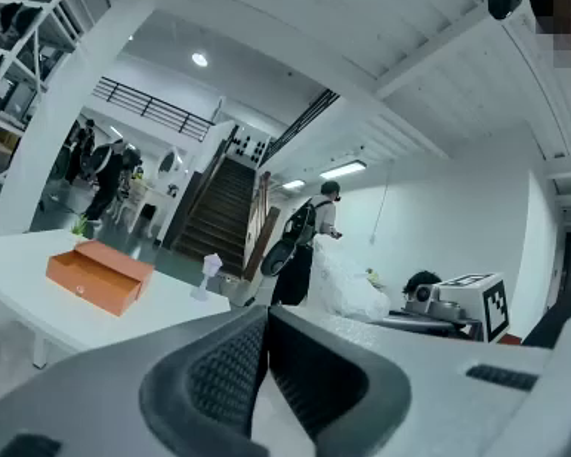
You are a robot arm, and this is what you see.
Tell me how far into the scene point (314, 46) sits, measured from the camera. [meters] -> 1.61 m.
Tell me how far into the scene point (113, 234) sits, measured from the camera. [meters] -> 2.48 m.
Tell me how far into the scene point (373, 31) sits, measured from the camera. [meters] -> 1.33 m.
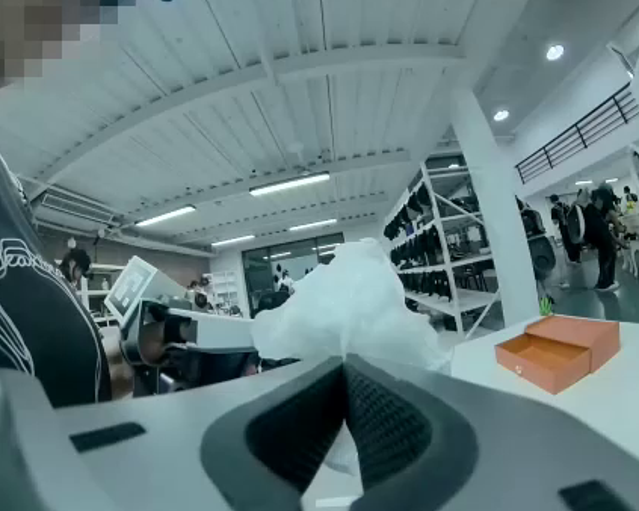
Tell me how far into the scene point (509, 303) sits, measured from the camera. [meters] -> 1.53 m.
Tell me how far into the scene point (171, 102) sits, measured from the camera. [meters] -> 1.59 m.
Tell me how far into the scene point (209, 194) sits, measured from the camera. [meters] -> 3.56 m.
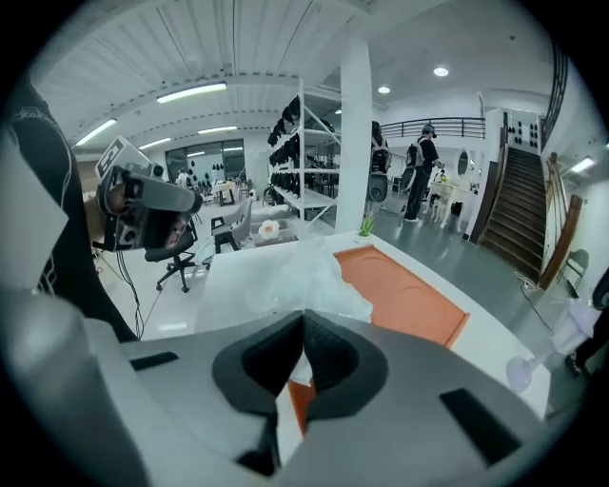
Tell me how far into the scene point (181, 269) sits, measured from the camera. [meters] -> 1.26 m.
Tell me how far into the scene point (423, 163) sits, measured from the camera. [meters] -> 1.74 m.
Tell me how far into the scene point (246, 219) sits, measured from the camera. [meters] -> 1.07 m.
